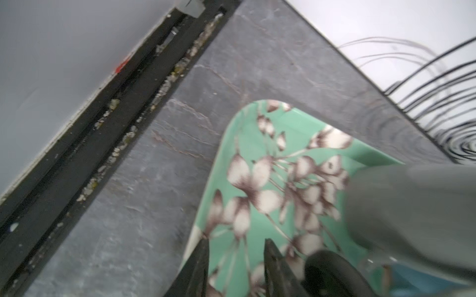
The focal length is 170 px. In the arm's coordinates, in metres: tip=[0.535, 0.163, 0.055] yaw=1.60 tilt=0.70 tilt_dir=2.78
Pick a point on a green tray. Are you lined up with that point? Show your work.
Green tray: pixel (286, 160)
Where the gripper would land if lowered vertically: (220, 230)
Offset right in the picture: about 0.062 m
Offset up in the picture: about 0.052 m
Picture right, in the arm's axes = (cos(yaw), sin(yaw)) = (cos(1.60), sin(1.60)) = (-0.029, 1.000)
Picture up, in the arm's axes = (-sin(yaw), cos(yaw)) = (-1.000, -0.029)
Move = offset right * picture right + offset up * picture up = 0.062 * (-0.029, 1.000) + 0.052 * (-1.000, -0.029) = (-0.054, 0.060) m
New position = tip + move = (0.535, 0.163) + (-0.054, 0.060) = (0.481, 0.223) m
Distance to move = sqrt((-0.054)^2 + 0.060^2) = 0.081 m
Lined up (within 0.02 m)? 0.081 >= 0.02, so no
